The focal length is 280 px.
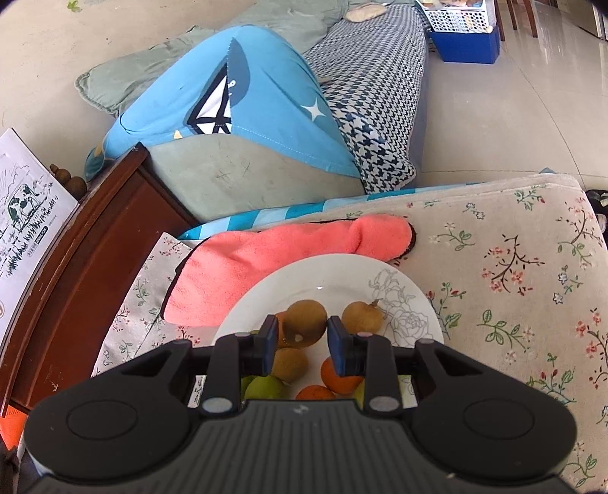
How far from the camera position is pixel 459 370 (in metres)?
0.070

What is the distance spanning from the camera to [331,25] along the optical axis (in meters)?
1.066

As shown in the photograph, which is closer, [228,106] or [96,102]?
[228,106]

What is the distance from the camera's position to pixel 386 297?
0.675ft

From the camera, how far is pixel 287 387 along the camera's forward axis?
0.646 feet

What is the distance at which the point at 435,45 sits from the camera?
1068 millimetres

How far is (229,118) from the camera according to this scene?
0.929ft

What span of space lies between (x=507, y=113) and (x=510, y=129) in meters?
0.118

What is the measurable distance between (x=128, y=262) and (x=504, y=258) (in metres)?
0.479

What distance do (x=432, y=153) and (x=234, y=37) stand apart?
75.5 cm

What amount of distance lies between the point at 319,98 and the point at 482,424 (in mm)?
309

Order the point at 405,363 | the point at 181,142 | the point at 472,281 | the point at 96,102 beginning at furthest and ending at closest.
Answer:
the point at 96,102
the point at 181,142
the point at 472,281
the point at 405,363

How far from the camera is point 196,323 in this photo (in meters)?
0.296

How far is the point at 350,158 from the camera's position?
1.038 ft

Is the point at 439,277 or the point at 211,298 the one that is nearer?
the point at 439,277

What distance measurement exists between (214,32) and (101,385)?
1.102 m

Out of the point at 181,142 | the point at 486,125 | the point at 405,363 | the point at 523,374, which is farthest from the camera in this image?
the point at 486,125

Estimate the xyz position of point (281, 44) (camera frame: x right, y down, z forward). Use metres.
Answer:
(-0.019, -0.209, 0.222)

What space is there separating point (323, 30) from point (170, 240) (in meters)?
1.133

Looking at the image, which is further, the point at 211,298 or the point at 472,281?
the point at 211,298

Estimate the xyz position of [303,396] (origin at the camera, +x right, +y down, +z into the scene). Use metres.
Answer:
(0.002, 0.092, 0.169)

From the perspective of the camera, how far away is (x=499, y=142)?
669mm

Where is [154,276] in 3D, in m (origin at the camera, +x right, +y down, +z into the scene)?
(-0.223, 0.031, 0.395)
